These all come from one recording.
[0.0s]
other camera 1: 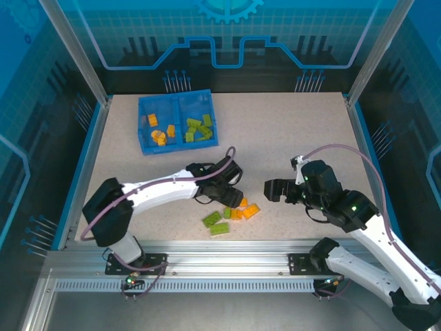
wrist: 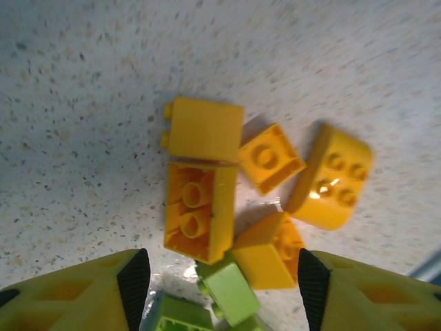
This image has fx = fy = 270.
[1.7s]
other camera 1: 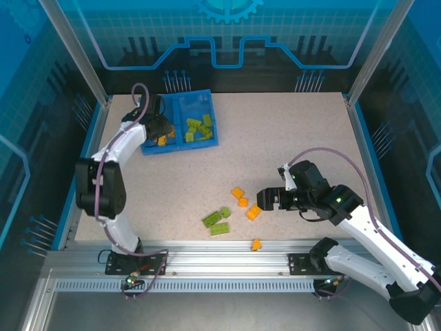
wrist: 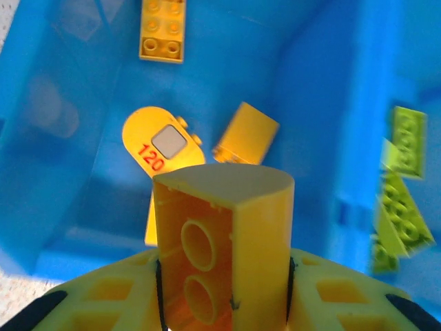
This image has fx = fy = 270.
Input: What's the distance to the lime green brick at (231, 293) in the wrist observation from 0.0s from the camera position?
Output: 0.139 m
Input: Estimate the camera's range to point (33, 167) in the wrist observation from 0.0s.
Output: 0.145 m
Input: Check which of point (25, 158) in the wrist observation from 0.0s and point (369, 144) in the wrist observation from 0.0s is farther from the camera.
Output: Point (369, 144) in the wrist observation from 0.0s
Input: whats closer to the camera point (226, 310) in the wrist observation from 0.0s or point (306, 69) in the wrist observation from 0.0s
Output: Point (226, 310) in the wrist observation from 0.0s
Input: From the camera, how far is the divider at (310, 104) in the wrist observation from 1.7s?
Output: 0.167 m
